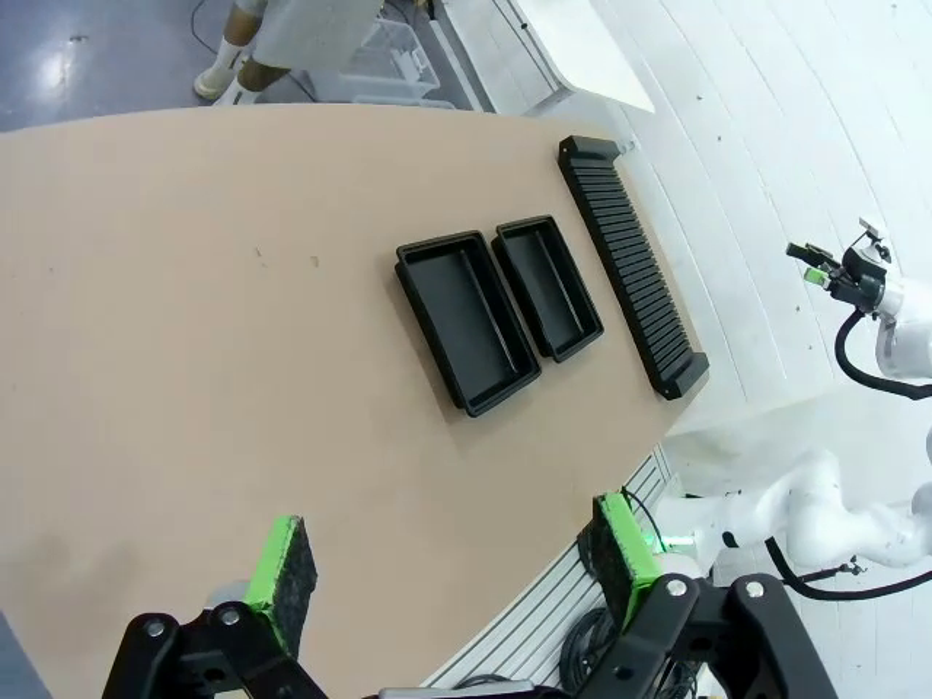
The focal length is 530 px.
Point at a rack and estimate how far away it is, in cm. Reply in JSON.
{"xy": [629, 262], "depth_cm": 88.0}
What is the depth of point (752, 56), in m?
1.487
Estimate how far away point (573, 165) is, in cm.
84.1
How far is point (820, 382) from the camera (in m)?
1.680
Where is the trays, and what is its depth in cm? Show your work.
Location: (503, 306)
Opposite edges: (432, 239), (504, 400)
Span in the image = √((504 − 432)² + (400 − 239)²) = 176 px
True span ≈ 19.1 cm
Depth = focal length × true span / span in the image = 530 × 19.1 / 176 = 57.5 cm
